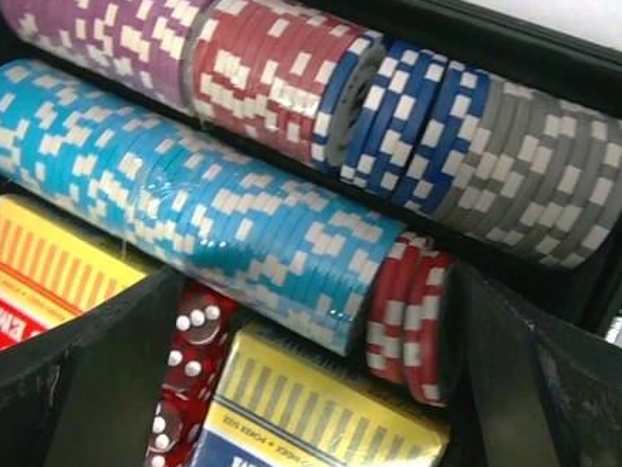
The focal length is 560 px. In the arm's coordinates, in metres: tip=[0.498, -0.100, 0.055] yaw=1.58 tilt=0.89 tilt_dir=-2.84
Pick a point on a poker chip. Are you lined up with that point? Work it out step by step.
Poker chip: pixel (257, 232)
Spot straight below the gripper: (316, 283)
Error right in the image ~ -0.012 m
Error up in the image ~ 0.014 m
Image right, in the arm's axes = (cos(yaw), sin(yaw)) = (cos(1.58), sin(1.58)) = (-0.009, 1.000)
Image up, in the arm's axes = (-sin(yaw), cos(yaw)) = (-1.000, -0.009)
Move = error right * image right + error up * image up = -0.012 * (-0.009, 1.000) + 0.014 * (-1.000, -0.009) = (-0.014, -0.012) m
Target = tip + move = (0.498, -0.100) + (-0.014, -0.012) = (0.484, -0.112) m
Length of the move = sqrt((-0.014)**2 + (-0.012)**2) = 0.018 m
Lined up (within 0.02 m)? 0.018 < 0.02, so yes
